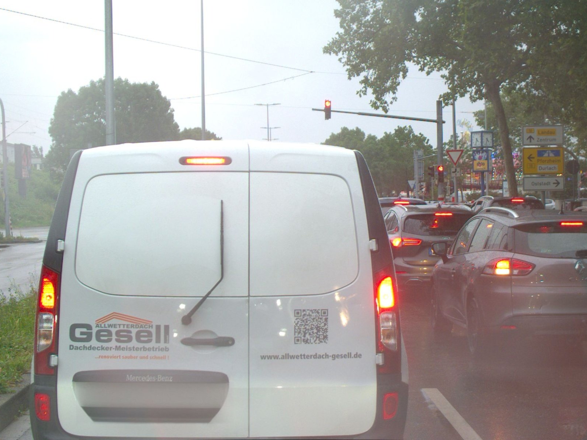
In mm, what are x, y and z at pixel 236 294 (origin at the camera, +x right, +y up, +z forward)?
(-250, -325, 5477)

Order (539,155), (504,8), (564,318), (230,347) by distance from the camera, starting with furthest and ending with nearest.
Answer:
(539,155)
(504,8)
(564,318)
(230,347)

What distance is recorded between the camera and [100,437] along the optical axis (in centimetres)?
548

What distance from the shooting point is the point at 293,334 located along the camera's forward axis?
551 centimetres

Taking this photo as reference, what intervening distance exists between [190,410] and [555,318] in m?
6.50

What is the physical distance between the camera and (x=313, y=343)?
5.51m

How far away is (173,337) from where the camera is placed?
5.49 meters

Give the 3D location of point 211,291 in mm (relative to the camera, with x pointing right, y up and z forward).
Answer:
(-357, -311, 5475)

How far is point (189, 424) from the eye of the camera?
546 centimetres

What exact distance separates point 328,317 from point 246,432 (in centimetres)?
61

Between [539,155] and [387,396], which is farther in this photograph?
[539,155]

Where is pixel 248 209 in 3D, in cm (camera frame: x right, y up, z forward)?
(-20, 4, 550)

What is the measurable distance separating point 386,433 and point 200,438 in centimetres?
81

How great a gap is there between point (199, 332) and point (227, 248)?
384 millimetres

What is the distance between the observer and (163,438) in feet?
17.9

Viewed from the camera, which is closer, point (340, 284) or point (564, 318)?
point (340, 284)

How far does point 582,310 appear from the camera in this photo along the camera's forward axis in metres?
11.3

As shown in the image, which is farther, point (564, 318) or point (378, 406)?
point (564, 318)

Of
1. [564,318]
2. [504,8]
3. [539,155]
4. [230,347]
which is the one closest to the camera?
[230,347]

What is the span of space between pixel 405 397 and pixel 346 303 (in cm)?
48

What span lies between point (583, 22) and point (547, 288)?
23136mm

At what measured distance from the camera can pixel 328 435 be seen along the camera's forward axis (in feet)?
18.0

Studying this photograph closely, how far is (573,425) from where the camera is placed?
37.2 feet
